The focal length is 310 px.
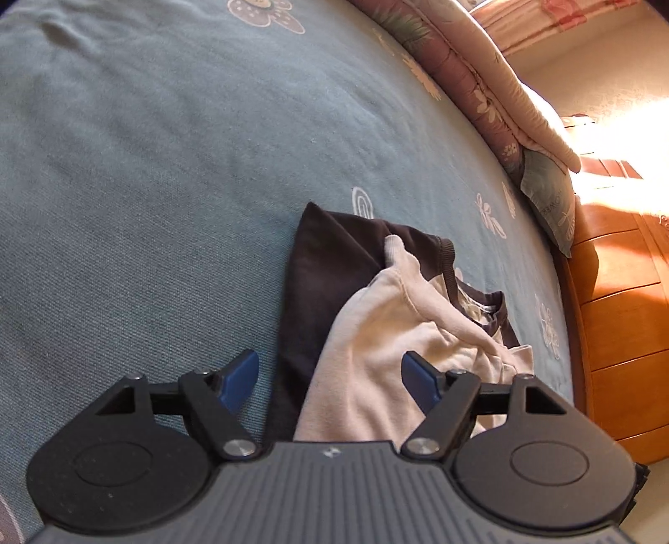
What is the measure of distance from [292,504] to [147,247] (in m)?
0.138

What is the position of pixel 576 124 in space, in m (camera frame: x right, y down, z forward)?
(1.405, -0.911, 1.188)

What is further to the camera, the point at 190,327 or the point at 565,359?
the point at 565,359

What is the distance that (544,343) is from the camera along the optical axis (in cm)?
58.3

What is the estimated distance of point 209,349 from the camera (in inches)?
5.69

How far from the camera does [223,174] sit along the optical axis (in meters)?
0.178

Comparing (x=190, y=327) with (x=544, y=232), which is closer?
(x=190, y=327)

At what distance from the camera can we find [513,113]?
0.768 meters

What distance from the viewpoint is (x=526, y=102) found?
72.1 centimetres

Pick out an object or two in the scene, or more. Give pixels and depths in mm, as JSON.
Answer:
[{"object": "bed", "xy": [167, 167], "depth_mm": 153}]

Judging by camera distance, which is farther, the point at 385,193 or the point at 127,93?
the point at 385,193

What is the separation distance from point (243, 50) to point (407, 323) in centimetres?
28.4

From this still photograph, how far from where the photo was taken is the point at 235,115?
196 mm

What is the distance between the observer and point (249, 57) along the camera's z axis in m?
0.229

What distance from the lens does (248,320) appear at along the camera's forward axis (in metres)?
0.163

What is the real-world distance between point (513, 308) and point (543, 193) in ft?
2.057

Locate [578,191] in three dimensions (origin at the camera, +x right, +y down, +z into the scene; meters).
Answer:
(1.124, -0.417, 1.039)

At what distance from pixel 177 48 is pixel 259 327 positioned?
23.2cm
